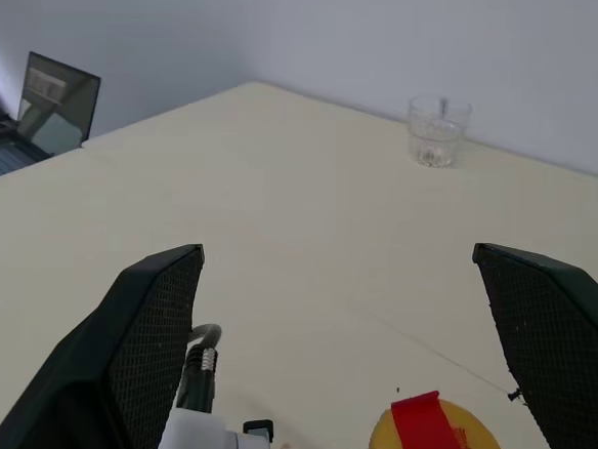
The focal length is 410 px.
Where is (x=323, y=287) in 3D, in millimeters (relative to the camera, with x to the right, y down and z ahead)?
(22, 58, 375)

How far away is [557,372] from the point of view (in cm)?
7.2

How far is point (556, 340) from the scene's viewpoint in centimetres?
7.3

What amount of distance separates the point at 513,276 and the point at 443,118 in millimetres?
502

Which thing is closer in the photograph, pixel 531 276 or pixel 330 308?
pixel 531 276

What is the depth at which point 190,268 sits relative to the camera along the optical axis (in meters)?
0.09

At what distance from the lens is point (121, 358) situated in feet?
0.20

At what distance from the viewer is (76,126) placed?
794 mm

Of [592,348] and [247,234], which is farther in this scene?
[247,234]

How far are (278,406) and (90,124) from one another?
0.70 metres

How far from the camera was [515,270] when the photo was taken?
0.09m

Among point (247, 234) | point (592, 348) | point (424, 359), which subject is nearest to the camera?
point (592, 348)

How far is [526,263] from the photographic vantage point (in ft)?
0.27

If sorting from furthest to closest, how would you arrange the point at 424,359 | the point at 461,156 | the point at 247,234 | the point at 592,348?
1. the point at 461,156
2. the point at 247,234
3. the point at 424,359
4. the point at 592,348

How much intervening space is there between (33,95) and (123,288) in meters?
0.97

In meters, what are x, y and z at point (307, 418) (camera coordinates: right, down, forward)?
(0.006, 0.133, 0.280)

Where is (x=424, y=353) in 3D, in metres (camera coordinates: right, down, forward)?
(0.099, 0.101, 0.321)

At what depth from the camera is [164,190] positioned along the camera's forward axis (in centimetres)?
49.5

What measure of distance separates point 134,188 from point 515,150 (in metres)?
0.52

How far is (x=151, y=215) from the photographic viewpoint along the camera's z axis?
455 mm

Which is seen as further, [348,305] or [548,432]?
[348,305]
